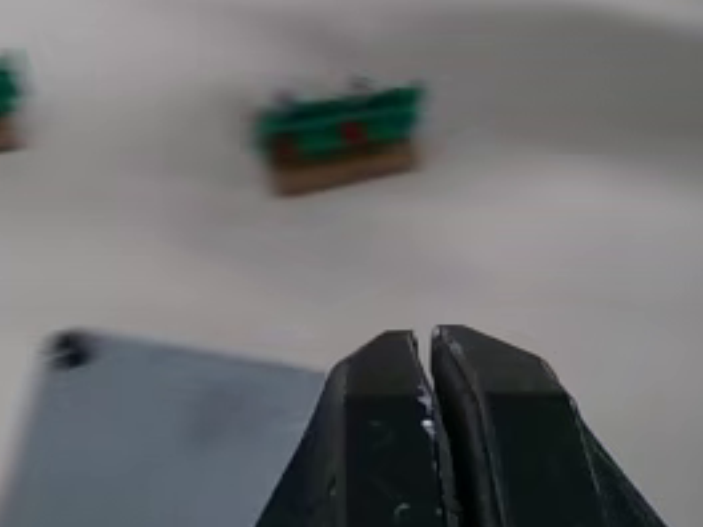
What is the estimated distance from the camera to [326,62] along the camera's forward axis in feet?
1.00

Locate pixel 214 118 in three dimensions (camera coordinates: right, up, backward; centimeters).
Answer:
(-3.8, 4.0, -28.8)

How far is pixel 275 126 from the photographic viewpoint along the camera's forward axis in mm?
266

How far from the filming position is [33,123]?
278mm

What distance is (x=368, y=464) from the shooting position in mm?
70

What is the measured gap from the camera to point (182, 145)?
28.1 centimetres

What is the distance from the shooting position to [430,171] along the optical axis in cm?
28.6

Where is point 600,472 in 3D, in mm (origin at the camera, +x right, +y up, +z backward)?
(17, -14, -71)

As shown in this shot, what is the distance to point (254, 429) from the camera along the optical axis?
0.578ft

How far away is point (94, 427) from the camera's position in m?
0.17

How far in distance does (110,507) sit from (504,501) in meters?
0.11

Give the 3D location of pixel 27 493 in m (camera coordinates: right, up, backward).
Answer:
(-0.051, -0.037, -0.164)

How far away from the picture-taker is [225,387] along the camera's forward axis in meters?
0.18
